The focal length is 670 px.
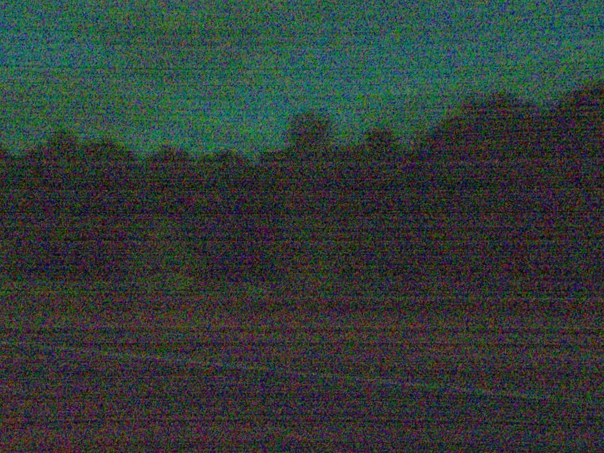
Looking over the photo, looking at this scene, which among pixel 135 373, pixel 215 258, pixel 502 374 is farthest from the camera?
pixel 215 258

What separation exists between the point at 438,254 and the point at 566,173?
1366 cm

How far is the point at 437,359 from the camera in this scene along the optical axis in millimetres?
10453

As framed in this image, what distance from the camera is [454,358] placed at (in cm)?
1036

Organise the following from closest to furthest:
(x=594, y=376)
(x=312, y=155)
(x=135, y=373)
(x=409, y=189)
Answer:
(x=594, y=376)
(x=135, y=373)
(x=409, y=189)
(x=312, y=155)

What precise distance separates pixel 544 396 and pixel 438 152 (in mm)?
62223

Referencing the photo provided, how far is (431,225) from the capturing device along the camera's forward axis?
61330 millimetres

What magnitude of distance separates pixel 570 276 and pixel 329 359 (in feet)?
170

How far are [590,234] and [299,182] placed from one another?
2643 centimetres

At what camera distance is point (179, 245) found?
51.3 metres

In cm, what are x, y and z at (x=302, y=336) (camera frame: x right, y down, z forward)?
(0, 197, 1220)

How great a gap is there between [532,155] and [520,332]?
49605 mm

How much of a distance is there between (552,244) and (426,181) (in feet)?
58.3

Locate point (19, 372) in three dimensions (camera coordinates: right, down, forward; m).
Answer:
(-4.78, 2.40, 10.89)

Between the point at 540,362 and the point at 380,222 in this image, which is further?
the point at 380,222

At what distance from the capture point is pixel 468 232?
189 ft

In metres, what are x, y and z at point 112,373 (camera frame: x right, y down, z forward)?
(-3.15, 2.37, 10.78)

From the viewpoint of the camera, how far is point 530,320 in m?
9.85

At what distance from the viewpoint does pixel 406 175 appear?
72.0m

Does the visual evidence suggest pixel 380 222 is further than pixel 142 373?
Yes

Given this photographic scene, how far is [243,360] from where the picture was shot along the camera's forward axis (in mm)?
12462

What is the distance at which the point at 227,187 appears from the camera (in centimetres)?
7512
